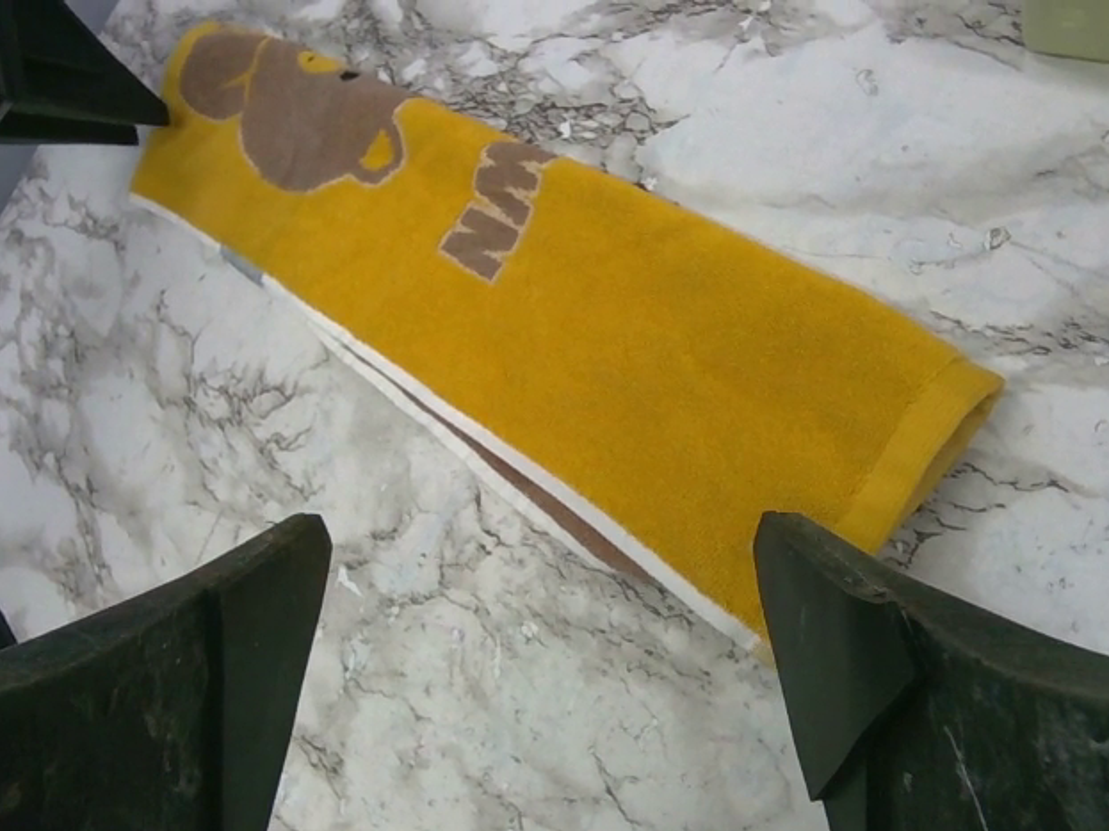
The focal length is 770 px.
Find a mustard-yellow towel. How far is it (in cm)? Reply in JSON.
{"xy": [680, 387], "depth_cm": 27.8}
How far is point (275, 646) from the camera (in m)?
0.120
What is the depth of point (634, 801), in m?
0.261
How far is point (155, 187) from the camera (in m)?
0.471
